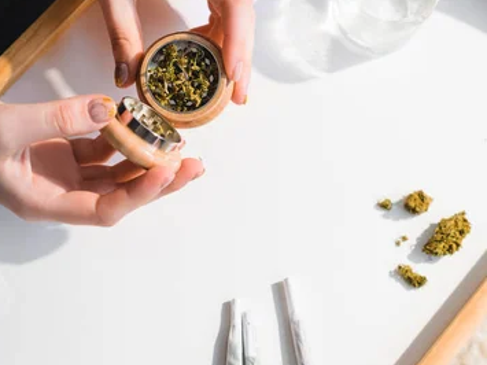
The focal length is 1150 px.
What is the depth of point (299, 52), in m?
0.697
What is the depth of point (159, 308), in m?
0.684
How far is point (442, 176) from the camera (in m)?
0.696
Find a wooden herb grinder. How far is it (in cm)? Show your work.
Position in the image: (170, 99)
Opposite edges: (128, 158), (210, 40)
Span in the image = √((210 − 128)² + (158 − 40)²) = 144 px
True span ≈ 8.0 cm
Distance = focal length × true span ÷ span in the image = 1150 × 8.0 ÷ 144 = 63.9 cm
